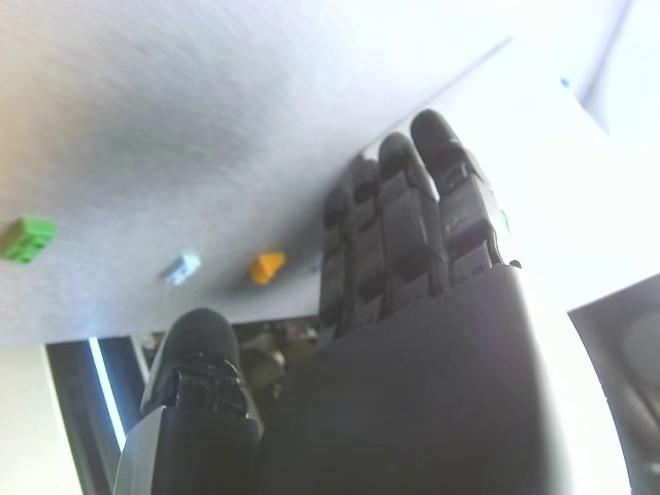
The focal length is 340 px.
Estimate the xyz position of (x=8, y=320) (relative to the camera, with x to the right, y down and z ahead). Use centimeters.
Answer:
(-27.1, 4.5, 26.0)

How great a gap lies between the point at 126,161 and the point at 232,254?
162mm

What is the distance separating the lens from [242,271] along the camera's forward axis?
0.39m

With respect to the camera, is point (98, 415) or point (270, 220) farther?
point (98, 415)

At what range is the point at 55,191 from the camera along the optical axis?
180 mm

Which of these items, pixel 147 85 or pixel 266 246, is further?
pixel 266 246

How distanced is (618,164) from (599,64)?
0.23m

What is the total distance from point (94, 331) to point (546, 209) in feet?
1.40

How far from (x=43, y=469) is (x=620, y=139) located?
846 mm

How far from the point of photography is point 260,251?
0.36 meters

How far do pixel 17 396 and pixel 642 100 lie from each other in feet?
2.74

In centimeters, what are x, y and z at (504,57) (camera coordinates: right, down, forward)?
(11.1, -15.1, 24.6)

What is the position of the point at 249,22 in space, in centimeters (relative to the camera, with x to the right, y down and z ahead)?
(-4.6, -10.8, 15.0)

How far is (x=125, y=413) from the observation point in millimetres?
548

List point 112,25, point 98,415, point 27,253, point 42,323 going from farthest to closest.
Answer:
1. point 98,415
2. point 42,323
3. point 27,253
4. point 112,25

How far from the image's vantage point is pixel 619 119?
1.291 feet

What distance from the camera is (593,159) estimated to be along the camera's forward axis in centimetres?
21.6

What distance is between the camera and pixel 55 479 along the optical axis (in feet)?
1.41

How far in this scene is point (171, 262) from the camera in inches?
11.86

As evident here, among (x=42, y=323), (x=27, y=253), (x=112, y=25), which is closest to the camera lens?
(x=112, y=25)

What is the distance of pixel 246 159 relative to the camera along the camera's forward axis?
229 mm

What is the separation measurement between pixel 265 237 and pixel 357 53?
0.649 ft
